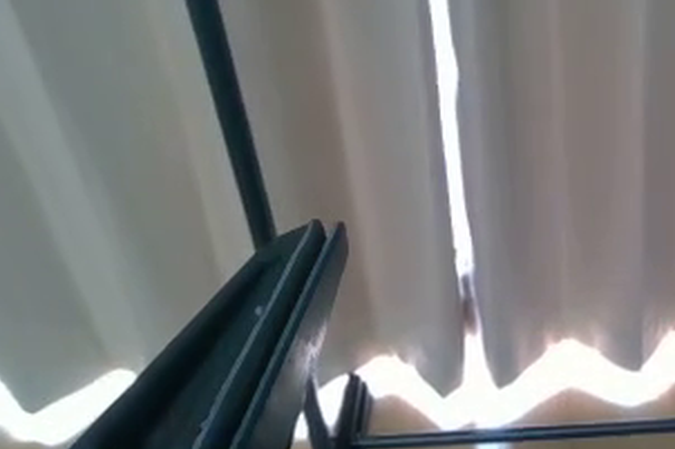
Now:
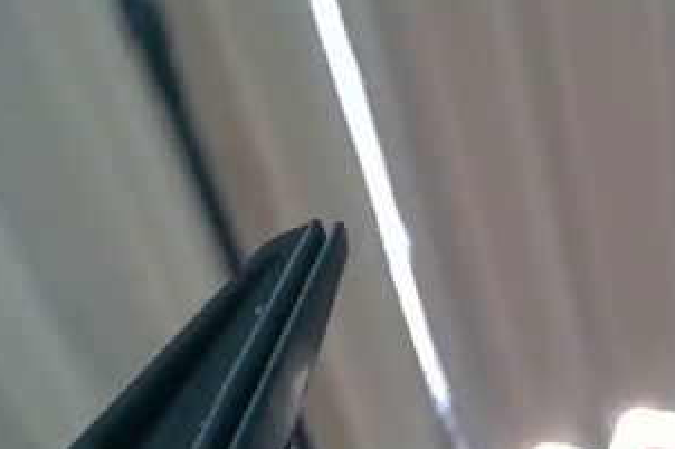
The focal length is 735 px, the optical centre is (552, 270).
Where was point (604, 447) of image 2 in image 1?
[637, 366]
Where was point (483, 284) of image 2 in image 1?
[544, 145]
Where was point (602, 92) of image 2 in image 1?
out of view
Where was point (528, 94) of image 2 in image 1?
out of view
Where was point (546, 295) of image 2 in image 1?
[615, 177]
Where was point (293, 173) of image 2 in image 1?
out of view
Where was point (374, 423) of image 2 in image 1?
[390, 268]
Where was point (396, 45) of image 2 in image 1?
out of view
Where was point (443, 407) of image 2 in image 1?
[467, 272]
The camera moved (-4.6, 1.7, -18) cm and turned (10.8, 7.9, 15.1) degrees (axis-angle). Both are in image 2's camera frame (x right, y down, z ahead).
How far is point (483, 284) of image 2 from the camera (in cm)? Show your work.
Match in image 1: (544, 145)
Lens distortion: small
Without the rotation = (544, 145) rotated by (-10.8, -7.9, -15.1) degrees = (429, 302)
Disparity in x = 429 − 483 = -54 px
Pixels from centre = 429 − 552 = -123 px
Depth = (focal length × move right − pixels from centre × move ahead) ÷ disparity = (735 × (-4.6) − (-123) × (-18)) ÷ (-54) = (-3381 − 2214) ÷ (-54) = -5595 ÷ (-54) = 103.6 cm
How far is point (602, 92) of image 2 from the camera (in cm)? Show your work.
Match in image 1: out of view, so can't triangulate
Estimated depth ≈ 98.7 cm
